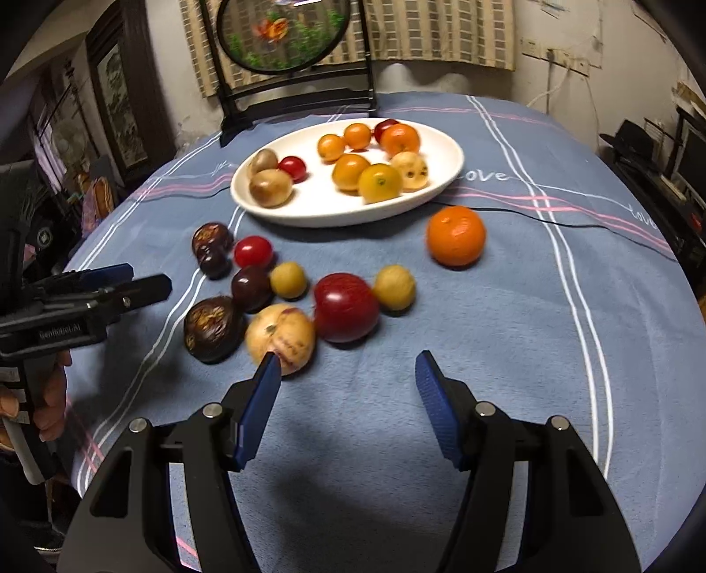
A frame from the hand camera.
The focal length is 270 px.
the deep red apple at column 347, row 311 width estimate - 0.035 metres
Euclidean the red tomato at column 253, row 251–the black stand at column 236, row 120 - 0.538 metres
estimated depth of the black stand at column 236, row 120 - 0.524 metres
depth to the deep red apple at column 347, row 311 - 0.142 metres
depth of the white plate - 0.254 metres
